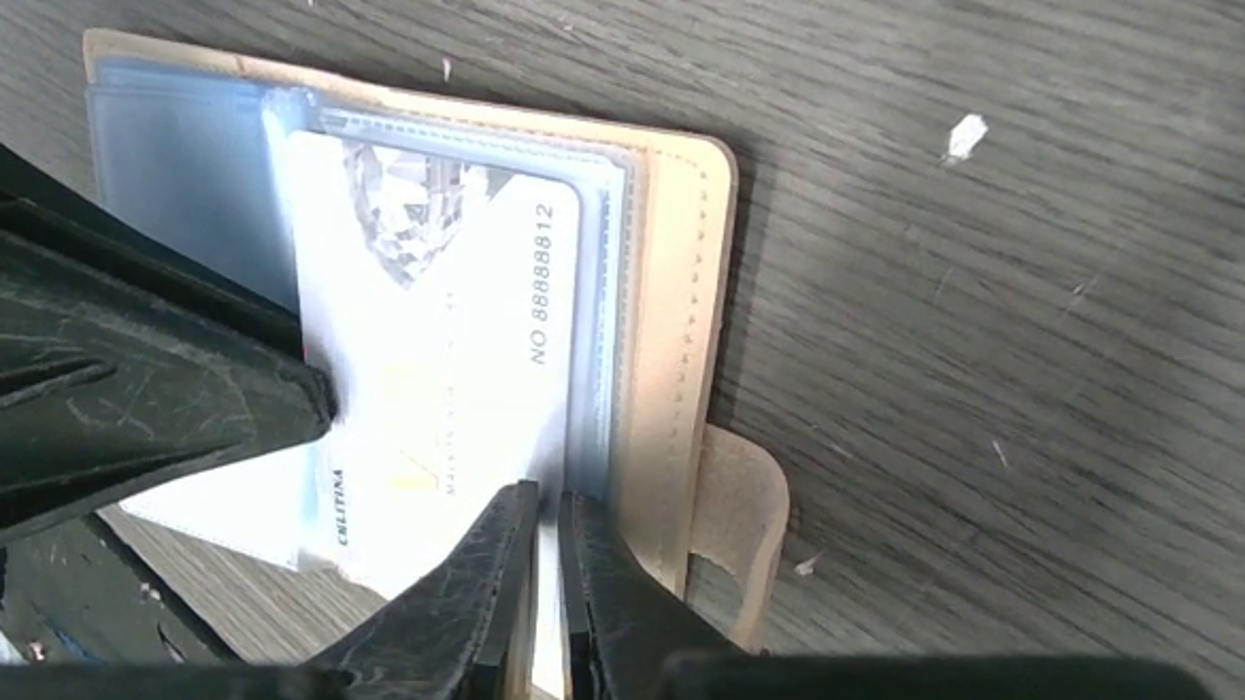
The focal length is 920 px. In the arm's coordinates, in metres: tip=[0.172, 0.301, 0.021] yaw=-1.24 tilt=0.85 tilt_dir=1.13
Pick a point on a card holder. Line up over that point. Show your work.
Card holder: at (701, 498)
Where the gripper would land: (575, 493)
Gap right in the image: about 0.026 m
Gap up in the image: about 0.007 m
Image right, in the arm's axes = (cos(yaw), sin(yaw)) = (cos(-1.24), sin(-1.24)) = (0.325, -0.946)
Image up, in the arm's axes = (-sin(yaw), cos(yaw)) = (0.946, 0.325)
Move = gap right * image right + gap up * image up = 0.026 * (0.325, -0.946) + 0.007 * (0.946, 0.325) = (0.015, -0.022) m
New position = tip + move = (0.172, 0.301) + (0.015, -0.022) = (0.187, 0.279) m
Distance to move = sqrt(0.015^2 + (-0.022)^2) = 0.027 m
Already lined up (within 0.02 m)? 0.027 >= 0.02, so no
